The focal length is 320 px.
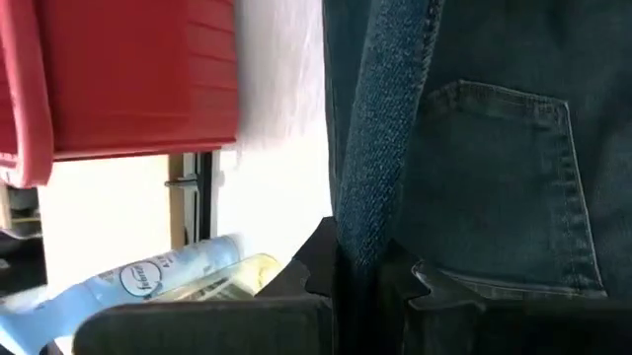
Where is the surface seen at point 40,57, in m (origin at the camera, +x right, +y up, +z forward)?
(-0.191, 0.085, 0.218)

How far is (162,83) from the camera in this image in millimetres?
299

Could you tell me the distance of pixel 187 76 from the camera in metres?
0.320

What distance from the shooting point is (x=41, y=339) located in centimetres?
28.9

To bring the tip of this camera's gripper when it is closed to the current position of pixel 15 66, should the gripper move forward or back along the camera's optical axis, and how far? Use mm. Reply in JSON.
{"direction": "forward", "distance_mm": 96}

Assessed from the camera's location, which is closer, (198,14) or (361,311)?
(361,311)

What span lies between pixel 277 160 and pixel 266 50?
0.421 ft

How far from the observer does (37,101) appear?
215 millimetres

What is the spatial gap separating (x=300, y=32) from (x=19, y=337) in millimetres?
390

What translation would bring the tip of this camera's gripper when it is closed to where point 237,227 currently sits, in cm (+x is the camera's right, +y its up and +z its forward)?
(-12.6, -4.8, 34.7)

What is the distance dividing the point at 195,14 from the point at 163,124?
0.388 feet

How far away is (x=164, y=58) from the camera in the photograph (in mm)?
298

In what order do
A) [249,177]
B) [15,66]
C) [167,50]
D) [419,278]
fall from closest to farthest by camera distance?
[419,278] < [15,66] < [167,50] < [249,177]

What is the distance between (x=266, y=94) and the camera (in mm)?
382

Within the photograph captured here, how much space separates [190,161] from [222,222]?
0.338 feet

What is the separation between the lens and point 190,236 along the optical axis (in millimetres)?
512

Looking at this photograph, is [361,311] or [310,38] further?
[310,38]

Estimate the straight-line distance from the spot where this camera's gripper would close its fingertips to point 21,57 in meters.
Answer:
0.247

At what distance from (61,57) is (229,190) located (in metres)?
0.256

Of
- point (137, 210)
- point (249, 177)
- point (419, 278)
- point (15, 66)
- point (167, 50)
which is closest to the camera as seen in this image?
point (419, 278)

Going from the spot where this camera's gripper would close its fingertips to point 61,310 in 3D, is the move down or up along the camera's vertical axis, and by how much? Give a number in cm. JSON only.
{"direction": "down", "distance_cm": 10.4}

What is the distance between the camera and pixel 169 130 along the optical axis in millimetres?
313

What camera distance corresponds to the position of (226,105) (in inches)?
14.39

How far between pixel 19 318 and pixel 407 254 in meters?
0.376

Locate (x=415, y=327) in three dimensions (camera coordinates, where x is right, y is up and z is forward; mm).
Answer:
(16, -24, 52)

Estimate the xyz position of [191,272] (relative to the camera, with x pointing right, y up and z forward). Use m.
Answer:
(-0.154, -0.111, 0.384)

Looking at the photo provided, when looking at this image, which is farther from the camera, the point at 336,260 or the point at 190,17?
the point at 190,17
